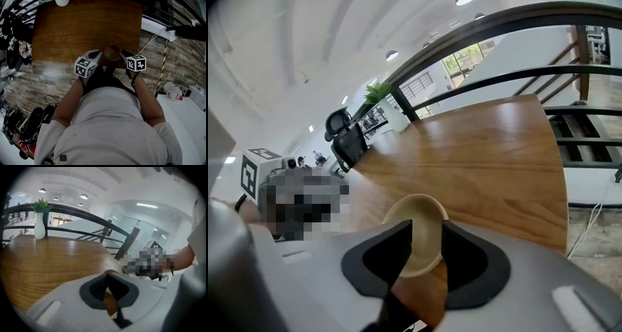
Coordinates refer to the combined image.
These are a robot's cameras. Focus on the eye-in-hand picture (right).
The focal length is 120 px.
Farther one, the spot at pixel (479, 215) or the spot at pixel (371, 67)?
=> The spot at pixel (371, 67)
Can you tell how far the spot at pixel (451, 79) is from the camera?
=> 629.6 cm
Find which of the spot at pixel (453, 146) and the spot at pixel (441, 123) lies farther from the camera.
=> The spot at pixel (441, 123)
Please report the distance between the lens and the spot at pixel (350, 198).
=> 49.8 cm
